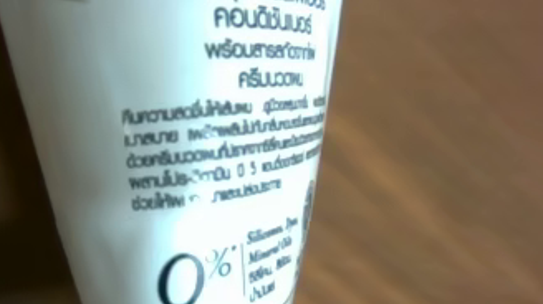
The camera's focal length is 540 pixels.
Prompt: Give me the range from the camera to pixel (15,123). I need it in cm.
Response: roughly 9 centimetres

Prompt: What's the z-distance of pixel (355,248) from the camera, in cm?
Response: roughly 15 centimetres

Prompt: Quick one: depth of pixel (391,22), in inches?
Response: roughly 5 inches

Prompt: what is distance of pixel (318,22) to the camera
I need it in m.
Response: roughly 0.07 metres

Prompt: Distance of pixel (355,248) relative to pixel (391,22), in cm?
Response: roughly 6 centimetres

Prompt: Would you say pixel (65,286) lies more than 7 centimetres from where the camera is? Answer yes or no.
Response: yes

